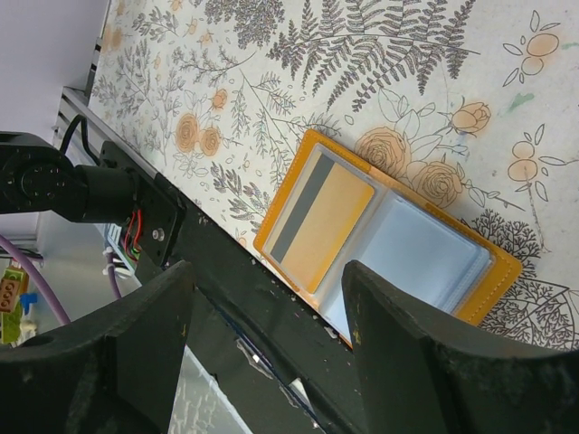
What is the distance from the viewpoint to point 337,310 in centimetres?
25.3

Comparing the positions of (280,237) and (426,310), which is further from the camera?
(280,237)

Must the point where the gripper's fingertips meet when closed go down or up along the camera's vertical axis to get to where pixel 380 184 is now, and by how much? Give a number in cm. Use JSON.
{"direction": "up", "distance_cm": 3.9}

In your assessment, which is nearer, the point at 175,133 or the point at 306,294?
the point at 306,294

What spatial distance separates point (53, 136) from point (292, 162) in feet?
1.805

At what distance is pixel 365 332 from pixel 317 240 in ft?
0.505

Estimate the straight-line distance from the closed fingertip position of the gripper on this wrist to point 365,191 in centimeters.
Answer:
11.5

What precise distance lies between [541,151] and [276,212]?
168 mm

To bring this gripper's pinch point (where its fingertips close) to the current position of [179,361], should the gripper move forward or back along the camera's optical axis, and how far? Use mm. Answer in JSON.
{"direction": "back", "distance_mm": 24}

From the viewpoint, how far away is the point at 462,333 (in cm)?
8.0

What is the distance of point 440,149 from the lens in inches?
8.90

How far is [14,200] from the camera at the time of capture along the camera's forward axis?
0.335m

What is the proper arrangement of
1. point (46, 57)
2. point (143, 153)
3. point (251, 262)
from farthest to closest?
point (46, 57) → point (143, 153) → point (251, 262)

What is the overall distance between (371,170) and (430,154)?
1.39 inches

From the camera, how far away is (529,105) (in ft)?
0.650

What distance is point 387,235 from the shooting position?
23.3 cm

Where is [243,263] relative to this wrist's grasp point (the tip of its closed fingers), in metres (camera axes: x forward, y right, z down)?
(0.179, -0.030, 0.019)

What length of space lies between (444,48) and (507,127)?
5.9cm

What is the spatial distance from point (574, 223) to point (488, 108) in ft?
0.230

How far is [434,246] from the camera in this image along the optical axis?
0.703ft

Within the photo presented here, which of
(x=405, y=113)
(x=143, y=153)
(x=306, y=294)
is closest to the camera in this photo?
(x=405, y=113)

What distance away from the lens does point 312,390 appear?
27.8cm

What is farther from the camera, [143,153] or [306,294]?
[143,153]

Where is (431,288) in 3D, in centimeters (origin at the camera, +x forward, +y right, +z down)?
(21.5, 7.7, 3.9)

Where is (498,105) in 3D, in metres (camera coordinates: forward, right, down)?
(0.207, 0.108, -0.058)

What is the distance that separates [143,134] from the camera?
444mm

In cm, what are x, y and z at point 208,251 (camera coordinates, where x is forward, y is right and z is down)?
(35.9, -7.5, 3.2)
